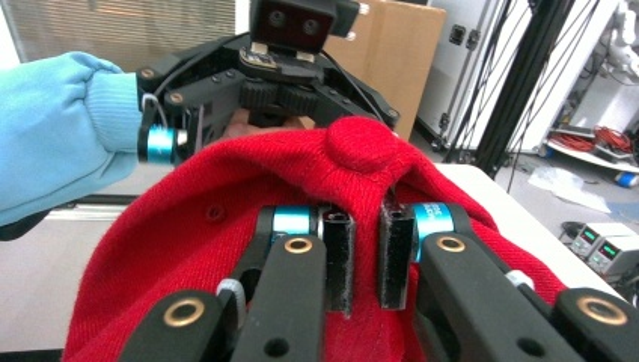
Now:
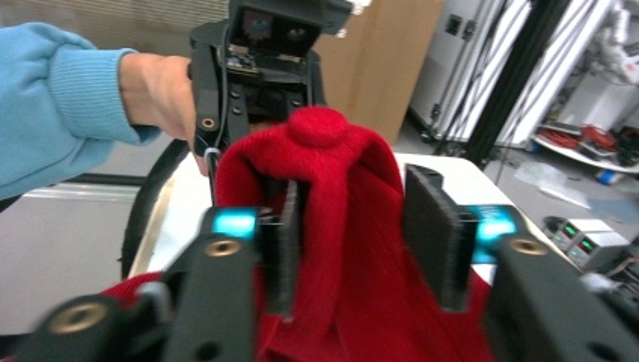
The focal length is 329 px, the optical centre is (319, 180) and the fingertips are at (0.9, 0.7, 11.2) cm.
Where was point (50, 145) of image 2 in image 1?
[84, 158]
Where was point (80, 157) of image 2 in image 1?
[109, 169]
